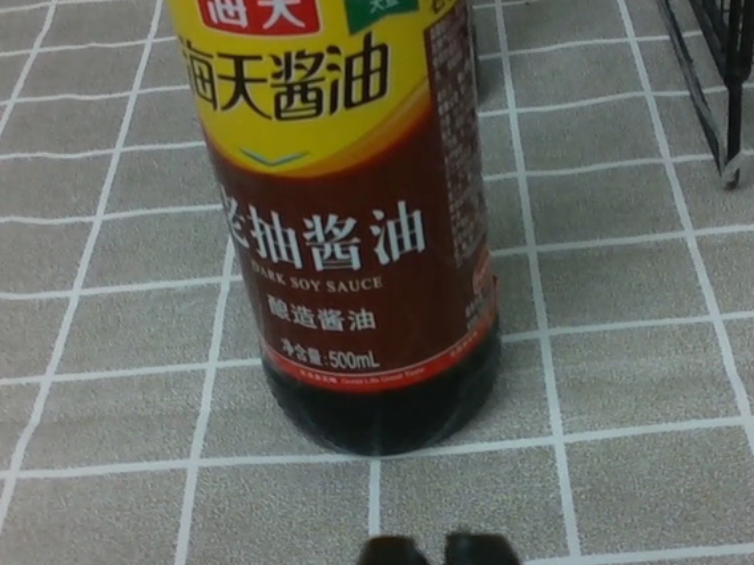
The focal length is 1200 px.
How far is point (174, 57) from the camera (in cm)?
48.3
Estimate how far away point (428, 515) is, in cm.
29.4
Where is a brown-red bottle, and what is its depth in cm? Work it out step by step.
Pixel: (349, 165)
Endpoints: (206, 148), (478, 124)
Apparent size = sqrt((478 - 206)**2 + (148 - 124)**2) = 273 px
Actual size ~ 5.9 cm
Depth = focal length * actual size / apparent size = 1200 * 5.9 / 273 = 25.9 cm
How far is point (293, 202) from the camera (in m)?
0.253
